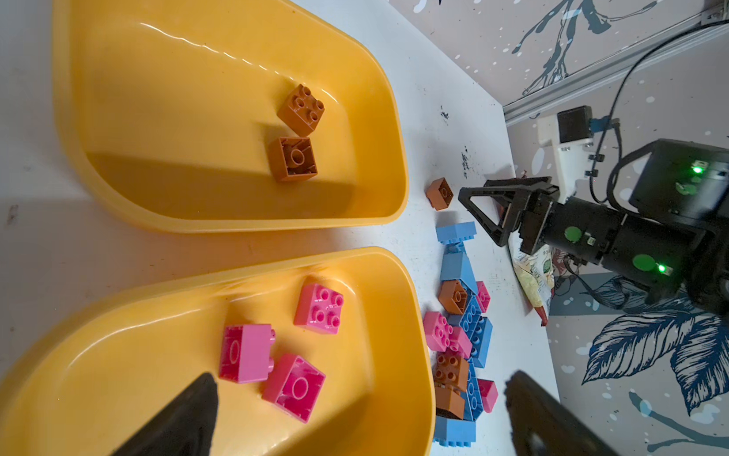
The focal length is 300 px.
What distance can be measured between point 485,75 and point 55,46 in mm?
743

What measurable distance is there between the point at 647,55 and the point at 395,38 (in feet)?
1.899

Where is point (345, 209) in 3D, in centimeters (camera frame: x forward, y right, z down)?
(30.8, -2.0, -1.8)

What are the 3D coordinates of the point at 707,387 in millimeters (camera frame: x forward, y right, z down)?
(557, 620, 269)

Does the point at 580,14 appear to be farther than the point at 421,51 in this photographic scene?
Yes

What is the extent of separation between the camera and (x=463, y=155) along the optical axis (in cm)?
55.6

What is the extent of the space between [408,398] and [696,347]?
0.656 metres

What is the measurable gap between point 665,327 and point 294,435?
29.25 inches

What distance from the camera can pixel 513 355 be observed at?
0.546m

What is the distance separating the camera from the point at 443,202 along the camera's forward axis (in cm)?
42.5

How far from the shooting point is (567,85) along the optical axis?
726 millimetres

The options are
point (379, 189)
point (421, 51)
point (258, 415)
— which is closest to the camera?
point (258, 415)

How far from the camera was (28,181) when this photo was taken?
15.3cm

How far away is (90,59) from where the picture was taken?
0.175 meters

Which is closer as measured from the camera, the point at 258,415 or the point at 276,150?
the point at 258,415

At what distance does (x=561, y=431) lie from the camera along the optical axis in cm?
7.2

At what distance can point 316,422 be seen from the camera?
24.5cm

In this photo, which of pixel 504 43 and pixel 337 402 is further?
pixel 504 43

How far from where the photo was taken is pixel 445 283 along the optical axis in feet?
1.351

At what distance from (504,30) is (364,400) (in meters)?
0.651

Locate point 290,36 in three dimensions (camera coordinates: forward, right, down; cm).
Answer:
(24.2, -6.2, -15.1)

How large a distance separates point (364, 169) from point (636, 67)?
732 millimetres

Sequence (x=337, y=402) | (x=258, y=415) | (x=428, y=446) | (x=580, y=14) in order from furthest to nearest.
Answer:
(x=580, y=14), (x=337, y=402), (x=428, y=446), (x=258, y=415)
